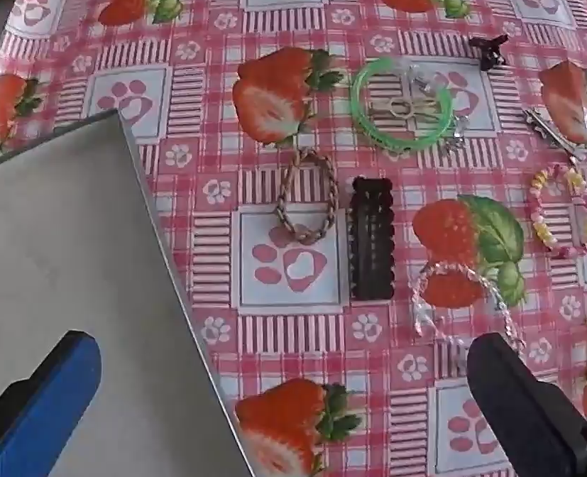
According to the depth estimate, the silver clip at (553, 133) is 30.5 cm from the camera.
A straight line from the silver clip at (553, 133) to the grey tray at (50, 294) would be 40.8 cm long.
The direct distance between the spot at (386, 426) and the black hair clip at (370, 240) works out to 12.5 cm.
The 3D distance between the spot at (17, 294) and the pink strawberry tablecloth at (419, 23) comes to 39.0 cm.
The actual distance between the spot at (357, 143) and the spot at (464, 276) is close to 12.0 cm.
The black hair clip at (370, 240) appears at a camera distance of 28.6 cm.
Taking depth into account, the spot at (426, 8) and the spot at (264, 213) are 23.1 cm apart.
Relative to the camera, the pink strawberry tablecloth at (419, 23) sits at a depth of 32.9 cm.
